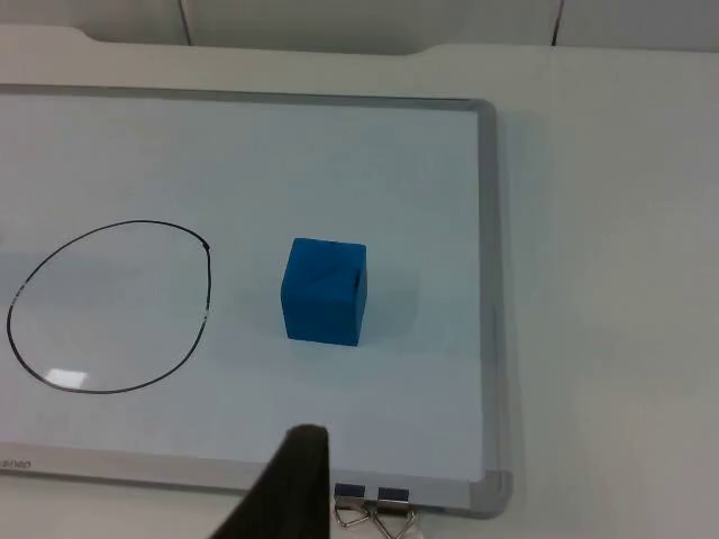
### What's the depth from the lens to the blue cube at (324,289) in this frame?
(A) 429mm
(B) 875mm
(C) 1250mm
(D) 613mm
A

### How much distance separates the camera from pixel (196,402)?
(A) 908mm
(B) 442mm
B

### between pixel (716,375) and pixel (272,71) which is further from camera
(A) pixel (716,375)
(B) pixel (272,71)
B

